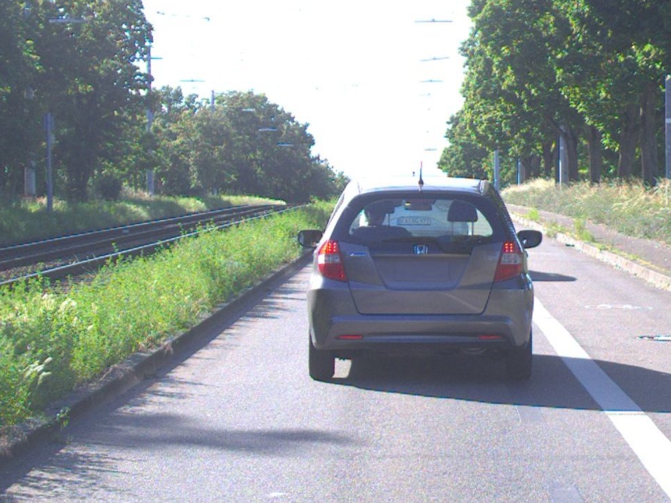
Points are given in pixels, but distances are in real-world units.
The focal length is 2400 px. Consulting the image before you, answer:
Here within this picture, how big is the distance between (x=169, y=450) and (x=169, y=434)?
31.1 inches

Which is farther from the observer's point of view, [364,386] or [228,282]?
[228,282]

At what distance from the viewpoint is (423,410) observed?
15.4 m

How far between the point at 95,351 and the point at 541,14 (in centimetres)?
5439

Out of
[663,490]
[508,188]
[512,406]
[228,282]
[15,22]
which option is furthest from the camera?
[15,22]

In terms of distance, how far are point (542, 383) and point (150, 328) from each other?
10.7 ft

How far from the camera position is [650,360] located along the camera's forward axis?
19.8 metres

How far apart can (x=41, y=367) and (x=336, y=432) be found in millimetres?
1799

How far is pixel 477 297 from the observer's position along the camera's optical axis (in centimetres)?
1670

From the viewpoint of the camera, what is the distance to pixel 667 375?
18.3m

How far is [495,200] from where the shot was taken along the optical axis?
55.2ft

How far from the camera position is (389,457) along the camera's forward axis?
42.0ft

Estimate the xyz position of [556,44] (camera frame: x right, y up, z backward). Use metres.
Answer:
(6.23, 5.80, -67.54)

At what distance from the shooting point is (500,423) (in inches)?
574

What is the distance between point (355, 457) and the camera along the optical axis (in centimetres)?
1275

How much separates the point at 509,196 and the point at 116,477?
583 cm

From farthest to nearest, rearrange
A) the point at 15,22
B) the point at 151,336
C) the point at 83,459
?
1. the point at 15,22
2. the point at 151,336
3. the point at 83,459

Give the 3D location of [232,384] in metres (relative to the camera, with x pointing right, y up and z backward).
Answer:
(-0.74, -0.95, -17.36)

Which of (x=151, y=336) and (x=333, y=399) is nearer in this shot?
(x=333, y=399)

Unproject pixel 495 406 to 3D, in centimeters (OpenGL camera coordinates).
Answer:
(105, -101, -1572)

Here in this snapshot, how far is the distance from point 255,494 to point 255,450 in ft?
5.82

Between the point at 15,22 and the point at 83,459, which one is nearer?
the point at 83,459

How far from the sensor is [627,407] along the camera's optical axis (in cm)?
1569
